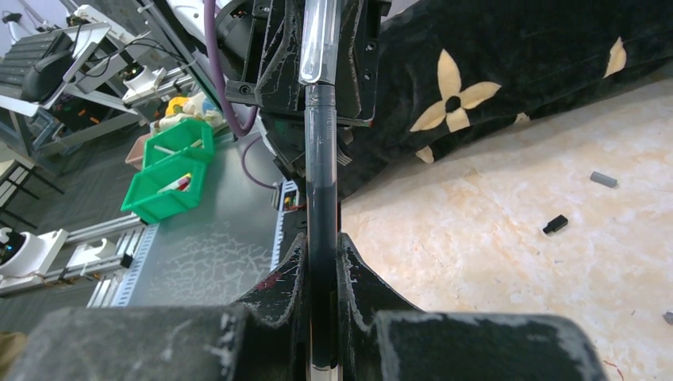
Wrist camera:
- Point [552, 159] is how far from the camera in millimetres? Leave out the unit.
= 550
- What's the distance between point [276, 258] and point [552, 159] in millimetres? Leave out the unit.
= 499
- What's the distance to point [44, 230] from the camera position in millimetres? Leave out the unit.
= 2732
